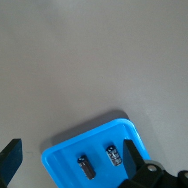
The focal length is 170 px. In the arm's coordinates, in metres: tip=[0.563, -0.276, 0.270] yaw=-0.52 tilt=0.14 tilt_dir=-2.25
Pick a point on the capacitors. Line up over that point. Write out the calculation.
Capacitors: pixel (86, 166)
Spot straight below the gripper: (81, 84)
Error right in the image ≈ 0.010 m
Error up in the image ≈ -0.223 m
Image right, in the arm's axes = (cos(yaw), sin(yaw)) = (cos(-0.52), sin(-0.52)) = (0.868, -0.497)
Image up, in the arm's axes = (-sin(yaw), cos(yaw)) = (0.497, 0.868)
Move = error right × image right + error up × image up = 0.010 × (0.868, -0.497) + (-0.223) × (0.497, 0.868) = (-0.102, -0.199) m
Goal = tip + move = (0.563, -0.276) + (-0.102, -0.199) = (0.461, -0.475) m
Distance to move = √((-0.102)² + (-0.199)²) = 0.224 m
Lined up before moving (within 0.02 m)? 0.224 ≥ 0.02, so no
